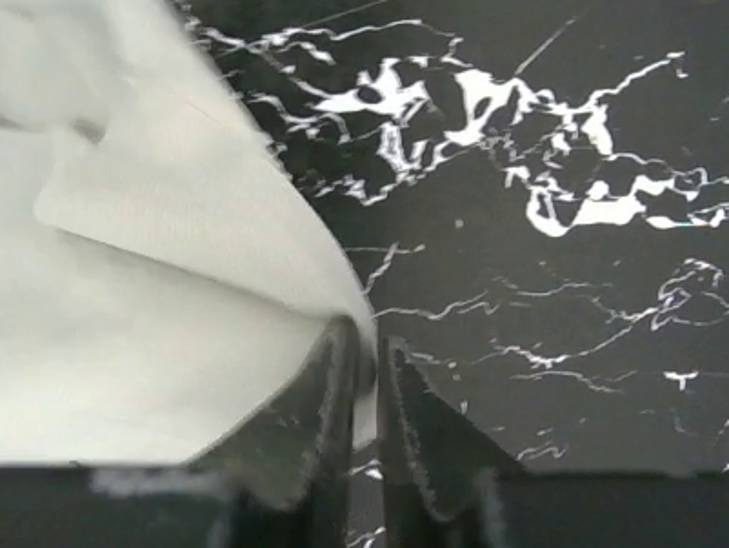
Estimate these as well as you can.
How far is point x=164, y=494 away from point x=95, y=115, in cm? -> 21.6 centimetres.
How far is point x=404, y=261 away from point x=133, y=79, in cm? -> 11.2 centimetres.
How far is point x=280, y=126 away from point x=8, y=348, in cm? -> 11.5 centimetres.
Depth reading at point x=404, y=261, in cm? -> 26.3 centimetres.
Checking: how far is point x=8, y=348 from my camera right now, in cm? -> 23.2 centimetres.
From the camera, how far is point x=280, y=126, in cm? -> 24.3 centimetres.
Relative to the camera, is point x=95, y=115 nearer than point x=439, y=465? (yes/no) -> No.
